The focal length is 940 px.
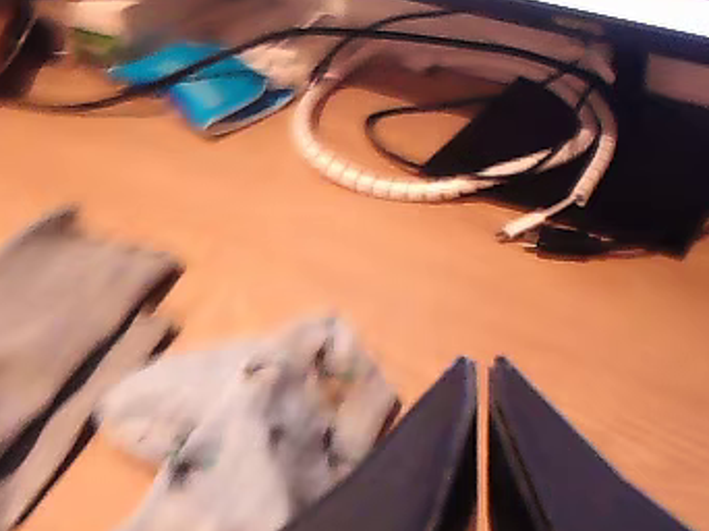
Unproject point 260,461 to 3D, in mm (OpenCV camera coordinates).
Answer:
(-39, 82, 410)

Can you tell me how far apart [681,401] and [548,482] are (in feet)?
1.24

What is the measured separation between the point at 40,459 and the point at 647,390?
0.28 m

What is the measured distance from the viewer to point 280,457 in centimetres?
40.9

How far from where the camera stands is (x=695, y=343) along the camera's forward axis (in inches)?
18.64

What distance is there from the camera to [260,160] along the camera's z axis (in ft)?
2.10

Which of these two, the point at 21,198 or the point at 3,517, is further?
the point at 21,198

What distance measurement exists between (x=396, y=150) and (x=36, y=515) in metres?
0.33

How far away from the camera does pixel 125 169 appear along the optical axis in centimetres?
64.2

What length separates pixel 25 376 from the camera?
463 millimetres

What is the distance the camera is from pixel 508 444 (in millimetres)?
104

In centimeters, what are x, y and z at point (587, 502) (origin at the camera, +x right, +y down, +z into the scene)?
(2.2, 2.3, 9.0)

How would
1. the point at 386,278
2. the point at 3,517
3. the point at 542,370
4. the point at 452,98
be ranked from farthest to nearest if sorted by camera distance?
1. the point at 452,98
2. the point at 386,278
3. the point at 542,370
4. the point at 3,517

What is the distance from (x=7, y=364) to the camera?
1.521ft

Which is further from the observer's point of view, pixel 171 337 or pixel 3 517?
pixel 171 337

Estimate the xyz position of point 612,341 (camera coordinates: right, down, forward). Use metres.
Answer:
(0.134, 0.040, 0.480)

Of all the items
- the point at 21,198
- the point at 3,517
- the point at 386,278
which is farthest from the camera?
the point at 21,198

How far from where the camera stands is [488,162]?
1.979 feet

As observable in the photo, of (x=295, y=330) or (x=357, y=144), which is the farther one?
(x=357, y=144)

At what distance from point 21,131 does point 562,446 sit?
0.65 m

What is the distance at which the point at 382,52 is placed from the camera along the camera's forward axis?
746 mm

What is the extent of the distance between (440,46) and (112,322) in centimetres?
35.1

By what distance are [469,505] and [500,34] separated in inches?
23.53
